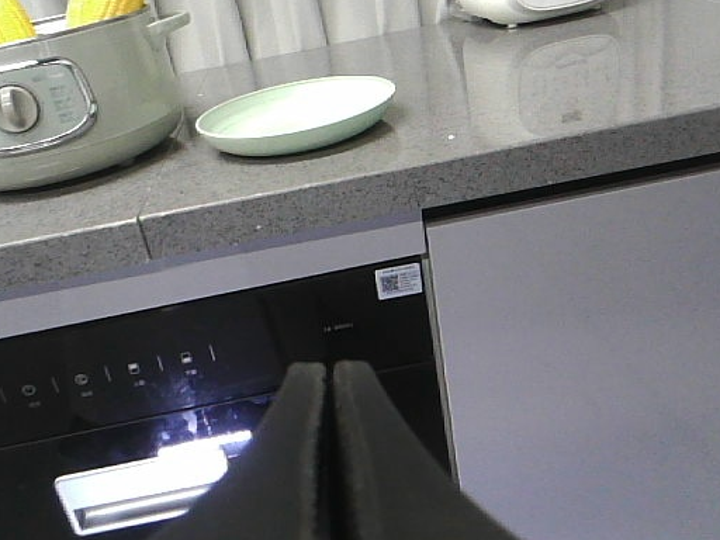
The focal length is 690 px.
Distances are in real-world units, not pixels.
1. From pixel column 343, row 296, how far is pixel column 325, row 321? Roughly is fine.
3cm.
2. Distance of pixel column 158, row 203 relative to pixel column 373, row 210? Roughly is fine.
18cm.
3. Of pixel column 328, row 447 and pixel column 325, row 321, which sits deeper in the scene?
Pixel column 325, row 321.
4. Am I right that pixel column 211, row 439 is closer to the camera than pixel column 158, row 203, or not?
No.
